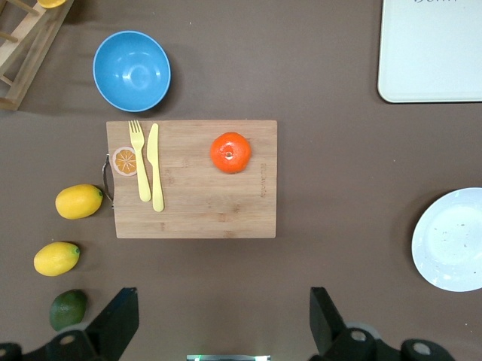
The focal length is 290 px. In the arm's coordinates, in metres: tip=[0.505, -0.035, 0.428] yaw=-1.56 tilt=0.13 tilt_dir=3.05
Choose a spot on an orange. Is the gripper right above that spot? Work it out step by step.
Orange: pixel (230, 148)
Where the gripper would land: (240, 169)
Gap right in the image ≈ -0.016 m
Gap up in the image ≈ 0.047 m
Image right, in the arm's axes = (cos(yaw), sin(yaw)) = (cos(-1.56), sin(-1.56)) = (0.011, -1.000)
Image up, in the arm's axes = (-sin(yaw), cos(yaw)) = (1.000, 0.011)
Move = gap right × image right + gap up × image up = -0.016 × (0.011, -1.000) + 0.047 × (1.000, 0.011) = (0.047, 0.017) m
New position = tip + move = (0.505, -0.035) + (0.047, 0.017) = (0.552, -0.018) m
Distance to move = √(0.047² + 0.017²) = 0.050 m
Lined up (within 0.02 m)? 0.050 ≥ 0.02, so no
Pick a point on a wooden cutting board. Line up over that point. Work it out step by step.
Wooden cutting board: pixel (212, 203)
Where the gripper would land: (240, 169)
Gap right in the image ≈ -0.059 m
Gap up in the image ≈ -0.066 m
Image right, in the arm's axes = (cos(yaw), sin(yaw)) = (cos(-1.56), sin(-1.56)) = (0.011, -1.000)
Image up, in the arm's axes = (-sin(yaw), cos(yaw)) = (1.000, 0.011)
Move = gap right × image right + gap up × image up = -0.059 × (0.011, -1.000) + (-0.066) × (1.000, 0.011) = (-0.067, 0.058) m
New position = tip + move = (0.505, -0.035) + (-0.067, 0.058) = (0.438, 0.023) m
Distance to move = √((-0.067)² + 0.058²) = 0.089 m
Lined up before the move (within 0.02 m)? 0.089 ≥ 0.02, so no
